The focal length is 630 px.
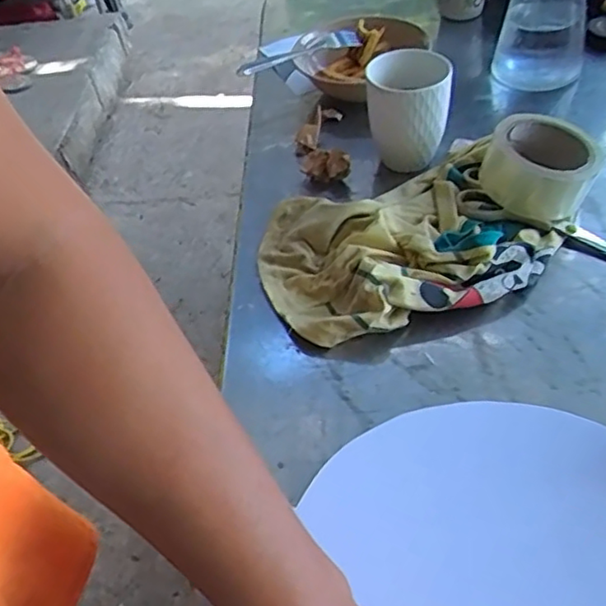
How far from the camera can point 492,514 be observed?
1.508 ft

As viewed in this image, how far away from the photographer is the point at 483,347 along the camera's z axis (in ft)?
1.689

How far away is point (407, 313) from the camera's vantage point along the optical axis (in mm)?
528

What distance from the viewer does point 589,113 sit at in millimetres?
792

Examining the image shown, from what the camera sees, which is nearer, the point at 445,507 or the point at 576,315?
the point at 445,507

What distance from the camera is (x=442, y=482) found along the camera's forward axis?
0.471 metres

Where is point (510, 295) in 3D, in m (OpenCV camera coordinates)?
(0.179, -0.007, 0.546)

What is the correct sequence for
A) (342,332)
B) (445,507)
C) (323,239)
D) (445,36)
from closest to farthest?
(445,507) → (342,332) → (323,239) → (445,36)

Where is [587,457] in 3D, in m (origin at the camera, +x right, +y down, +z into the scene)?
(0.195, 0.106, 0.434)

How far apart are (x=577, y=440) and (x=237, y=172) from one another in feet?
5.728

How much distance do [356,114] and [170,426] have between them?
553mm

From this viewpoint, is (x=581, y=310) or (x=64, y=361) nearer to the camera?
(x=64, y=361)

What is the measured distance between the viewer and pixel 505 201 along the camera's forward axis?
0.608 meters

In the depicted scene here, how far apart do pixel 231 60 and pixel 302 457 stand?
2344 mm

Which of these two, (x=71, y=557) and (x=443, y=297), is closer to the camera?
(x=443, y=297)

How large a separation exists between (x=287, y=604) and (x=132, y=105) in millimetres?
2354

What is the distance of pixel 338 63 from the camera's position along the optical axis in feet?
2.645

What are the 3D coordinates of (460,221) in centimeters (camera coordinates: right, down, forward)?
(15.0, -7.8, 60.1)

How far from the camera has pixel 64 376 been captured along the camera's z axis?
26.7cm

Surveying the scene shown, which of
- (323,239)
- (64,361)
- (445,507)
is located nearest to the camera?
(64,361)

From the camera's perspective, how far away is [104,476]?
0.931 feet

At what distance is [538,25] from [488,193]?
0.294 m

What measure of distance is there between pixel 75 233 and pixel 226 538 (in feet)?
0.489
